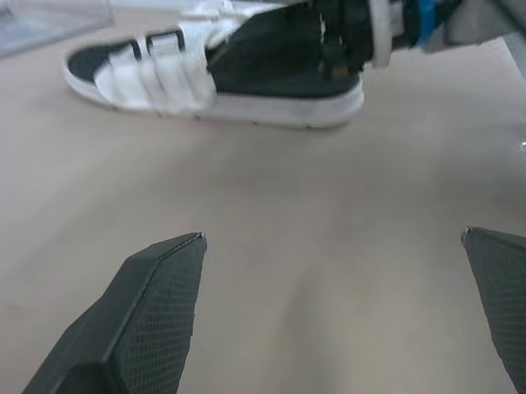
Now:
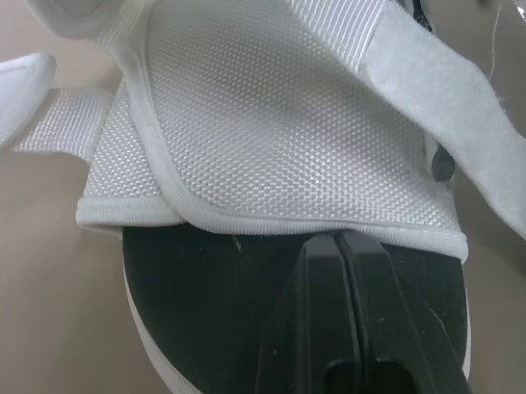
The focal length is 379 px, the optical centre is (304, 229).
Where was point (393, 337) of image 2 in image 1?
on the gripper
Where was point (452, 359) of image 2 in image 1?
on the gripper
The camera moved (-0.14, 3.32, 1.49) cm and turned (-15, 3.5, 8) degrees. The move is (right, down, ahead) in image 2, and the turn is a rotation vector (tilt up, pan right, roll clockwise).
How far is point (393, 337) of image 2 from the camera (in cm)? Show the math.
Same point in image 1: it moves with the camera, so can't triangulate
Depth ~ 5.8 cm
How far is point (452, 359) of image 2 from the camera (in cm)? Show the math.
Same point in image 1: it moves with the camera, so can't triangulate
Depth ~ 5.7 cm
